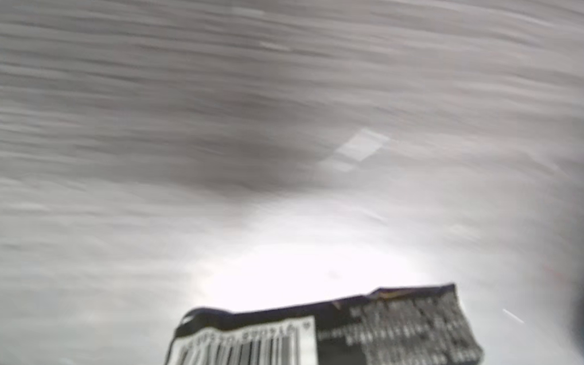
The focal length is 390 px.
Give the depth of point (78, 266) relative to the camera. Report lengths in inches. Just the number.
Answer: 5.2
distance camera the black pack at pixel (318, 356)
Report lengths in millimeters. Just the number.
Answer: 63
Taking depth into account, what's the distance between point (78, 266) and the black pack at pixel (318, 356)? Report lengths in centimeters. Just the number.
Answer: 10.2
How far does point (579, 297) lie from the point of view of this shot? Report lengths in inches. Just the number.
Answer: 7.0
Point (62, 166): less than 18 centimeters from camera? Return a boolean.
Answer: True
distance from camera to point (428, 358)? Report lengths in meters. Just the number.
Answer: 0.060
